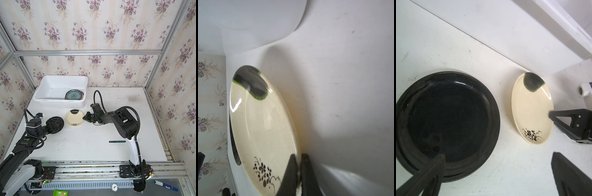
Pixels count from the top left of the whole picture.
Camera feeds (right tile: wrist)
In order to align with the black plate near [444, 125], should the arm translate left or right?
left

how far forward along the approach axis is the black plate near [444, 125] relative to the finger tips
I need it in cm. A rough figure will do. Number only.
7

